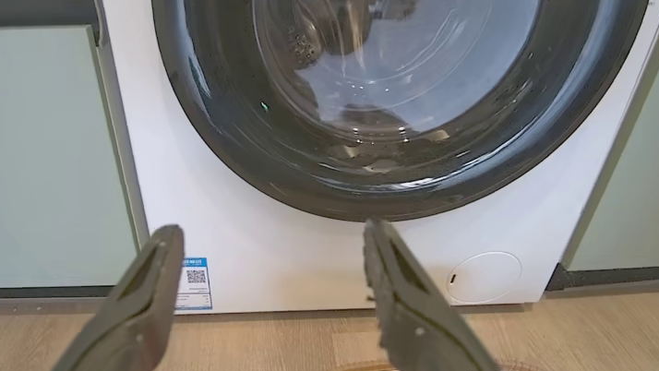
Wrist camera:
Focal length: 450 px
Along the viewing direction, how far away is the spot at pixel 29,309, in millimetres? 709
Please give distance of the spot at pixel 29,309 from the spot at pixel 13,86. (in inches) 16.9
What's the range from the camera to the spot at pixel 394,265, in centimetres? 9.1
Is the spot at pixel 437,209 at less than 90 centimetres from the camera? Yes.
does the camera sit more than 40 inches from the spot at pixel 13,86 No.
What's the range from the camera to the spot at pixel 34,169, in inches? 20.7
